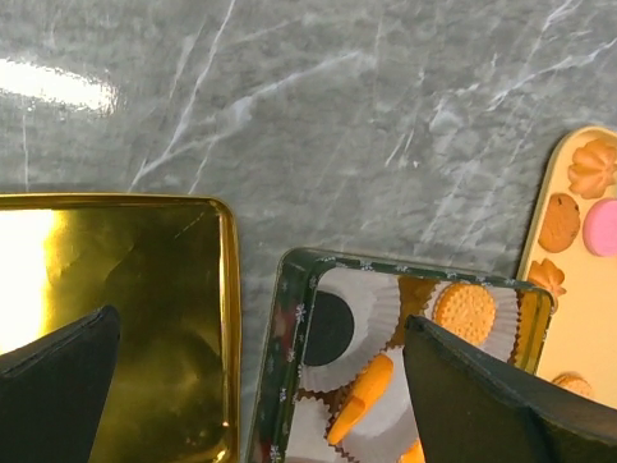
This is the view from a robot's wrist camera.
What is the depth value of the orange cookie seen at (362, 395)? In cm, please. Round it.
30
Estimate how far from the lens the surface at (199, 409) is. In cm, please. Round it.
30
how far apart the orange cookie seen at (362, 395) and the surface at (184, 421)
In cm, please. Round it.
11
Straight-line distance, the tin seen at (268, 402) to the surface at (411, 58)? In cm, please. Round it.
23
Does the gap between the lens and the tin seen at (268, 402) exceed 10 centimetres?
yes
